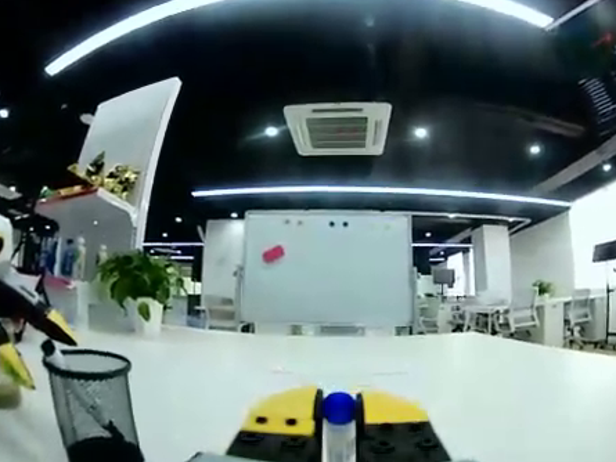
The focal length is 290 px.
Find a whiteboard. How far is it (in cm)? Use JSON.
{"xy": [328, 266], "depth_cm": 147.6}
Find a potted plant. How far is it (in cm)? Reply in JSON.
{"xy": [143, 281], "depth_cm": 81.7}
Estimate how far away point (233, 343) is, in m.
0.904
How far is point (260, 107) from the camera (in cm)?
282.0
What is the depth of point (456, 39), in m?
1.921
